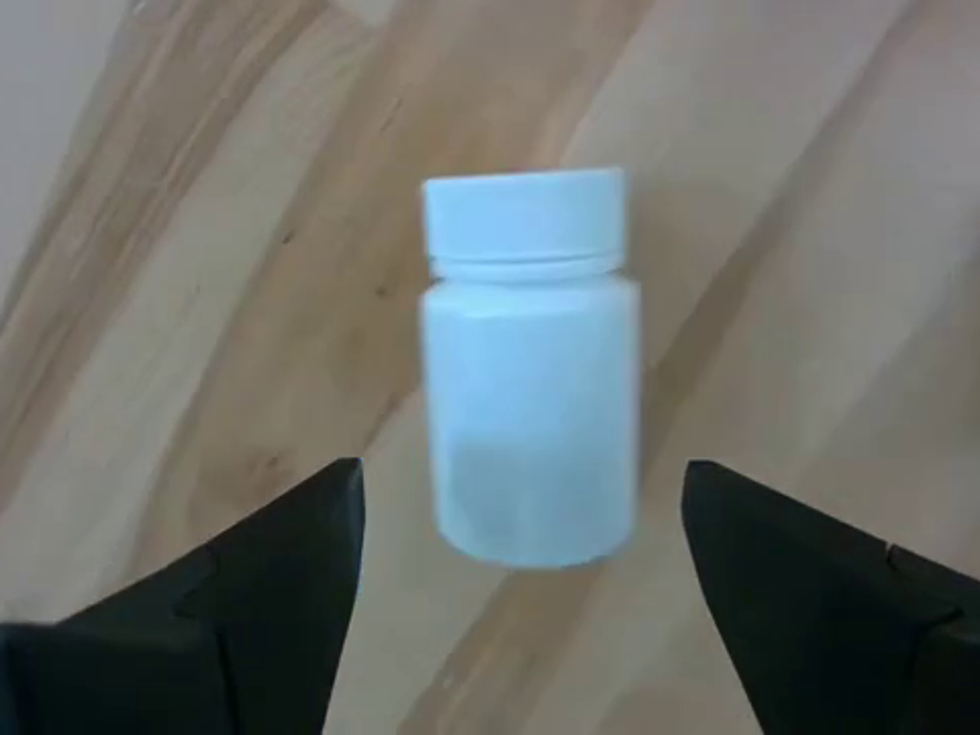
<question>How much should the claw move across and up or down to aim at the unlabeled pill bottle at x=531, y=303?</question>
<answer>Right by 0.0 centimetres, up by 3.0 centimetres.</answer>
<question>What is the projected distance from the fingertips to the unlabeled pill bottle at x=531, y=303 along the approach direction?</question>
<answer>Approx. 0.8 centimetres.</answer>
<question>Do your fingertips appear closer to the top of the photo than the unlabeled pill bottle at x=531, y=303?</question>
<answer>No.</answer>
